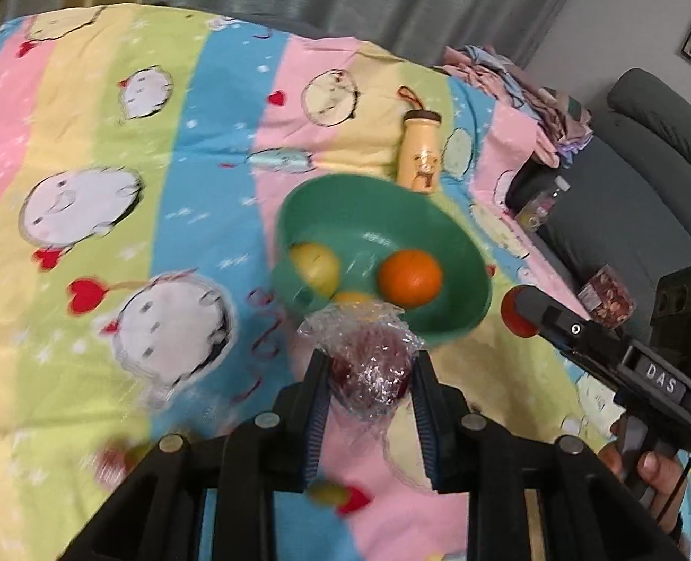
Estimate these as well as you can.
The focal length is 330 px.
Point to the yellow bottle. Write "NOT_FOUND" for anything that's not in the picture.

(x=420, y=151)

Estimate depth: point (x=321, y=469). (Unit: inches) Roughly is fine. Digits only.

8

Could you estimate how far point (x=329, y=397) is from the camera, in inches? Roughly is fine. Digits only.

4

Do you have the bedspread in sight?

Yes.

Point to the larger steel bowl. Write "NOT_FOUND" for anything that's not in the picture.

NOT_FOUND

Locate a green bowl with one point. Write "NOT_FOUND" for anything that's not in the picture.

(x=459, y=250)

